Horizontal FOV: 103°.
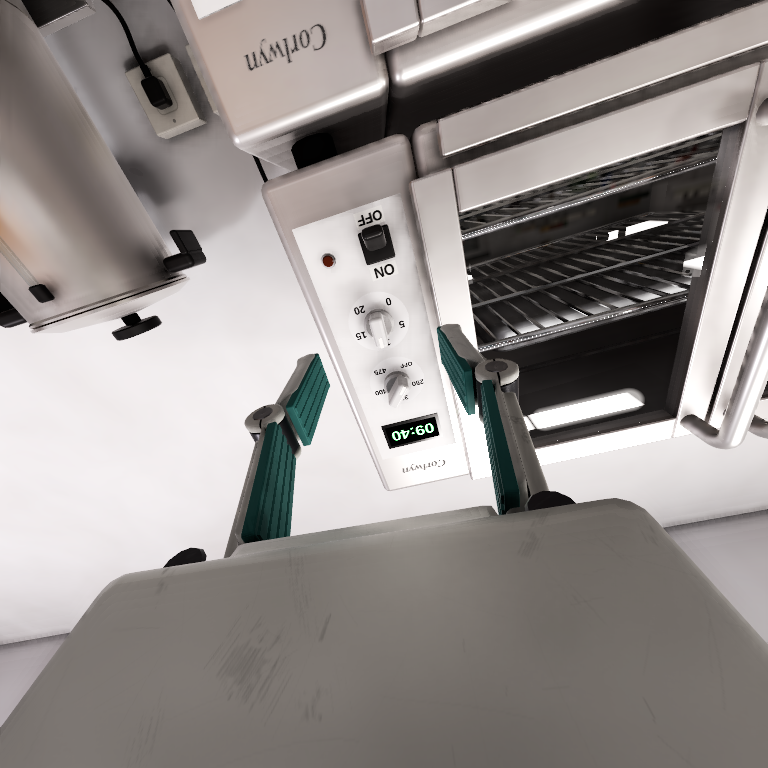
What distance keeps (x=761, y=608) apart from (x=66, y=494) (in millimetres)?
2184

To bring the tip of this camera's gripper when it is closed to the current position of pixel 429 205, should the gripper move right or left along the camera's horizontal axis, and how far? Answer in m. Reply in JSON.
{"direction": "right", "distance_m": 0.030}

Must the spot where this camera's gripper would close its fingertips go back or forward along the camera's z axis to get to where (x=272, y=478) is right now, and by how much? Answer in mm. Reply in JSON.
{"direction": "back", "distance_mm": 70}

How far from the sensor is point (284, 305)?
0.702 meters

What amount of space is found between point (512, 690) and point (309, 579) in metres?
0.030

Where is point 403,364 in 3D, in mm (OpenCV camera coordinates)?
(17, -17, 263)

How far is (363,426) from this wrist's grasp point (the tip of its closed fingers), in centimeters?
13.7

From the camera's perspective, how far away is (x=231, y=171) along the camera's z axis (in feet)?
1.884

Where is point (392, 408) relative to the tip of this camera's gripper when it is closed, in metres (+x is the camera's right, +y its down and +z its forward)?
(0.010, 0.031, 0.114)

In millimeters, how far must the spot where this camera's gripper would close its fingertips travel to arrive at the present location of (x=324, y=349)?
609

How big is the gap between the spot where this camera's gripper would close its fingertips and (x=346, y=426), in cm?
72.6

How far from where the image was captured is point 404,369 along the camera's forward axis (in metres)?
0.266

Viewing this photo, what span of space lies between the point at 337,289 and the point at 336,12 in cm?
14.4

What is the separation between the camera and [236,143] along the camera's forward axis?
7.47 inches

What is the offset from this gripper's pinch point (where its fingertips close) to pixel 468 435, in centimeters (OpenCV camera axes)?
(8.1, 5.6, 11.0)

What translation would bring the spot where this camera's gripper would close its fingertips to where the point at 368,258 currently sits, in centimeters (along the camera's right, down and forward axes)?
(-1.0, -8.3, 4.6)

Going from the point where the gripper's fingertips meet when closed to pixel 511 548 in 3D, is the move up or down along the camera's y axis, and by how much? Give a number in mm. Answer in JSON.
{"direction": "down", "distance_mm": 32}

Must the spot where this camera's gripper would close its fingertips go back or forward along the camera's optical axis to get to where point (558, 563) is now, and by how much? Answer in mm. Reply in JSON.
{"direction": "back", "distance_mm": 131}

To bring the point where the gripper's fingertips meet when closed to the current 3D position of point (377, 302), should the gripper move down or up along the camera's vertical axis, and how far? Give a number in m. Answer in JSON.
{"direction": "up", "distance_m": 0.056}

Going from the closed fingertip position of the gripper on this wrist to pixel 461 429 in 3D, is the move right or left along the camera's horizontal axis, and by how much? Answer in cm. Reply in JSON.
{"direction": "right", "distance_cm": 7.3}
